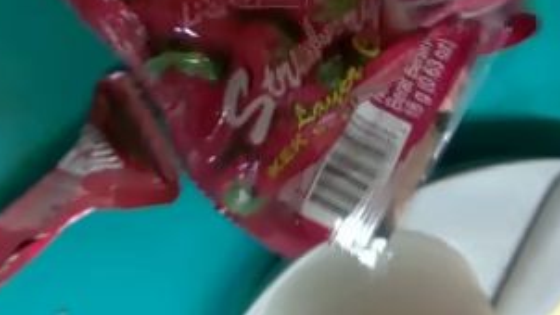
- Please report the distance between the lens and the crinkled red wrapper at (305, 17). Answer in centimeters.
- 11.8 cm
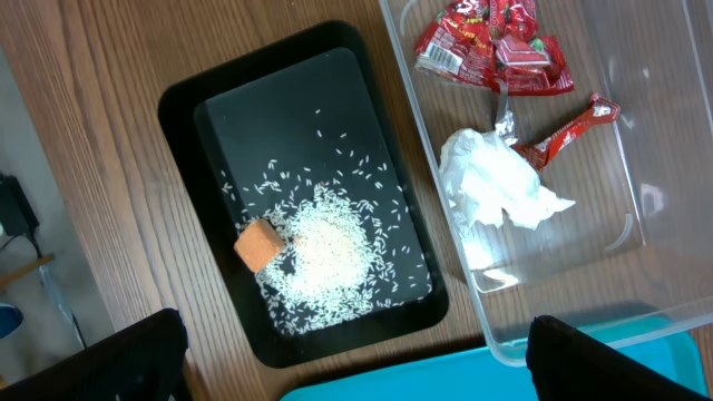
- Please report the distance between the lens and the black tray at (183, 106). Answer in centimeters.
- 32.7 cm
